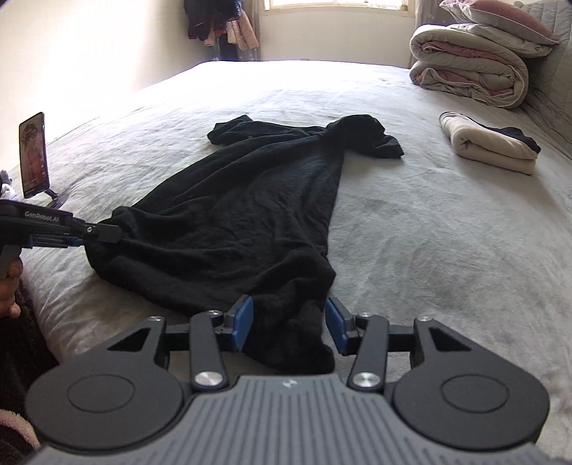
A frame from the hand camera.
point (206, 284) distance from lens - 9.0in.
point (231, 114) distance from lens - 23.9in.
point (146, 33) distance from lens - 61.2in.
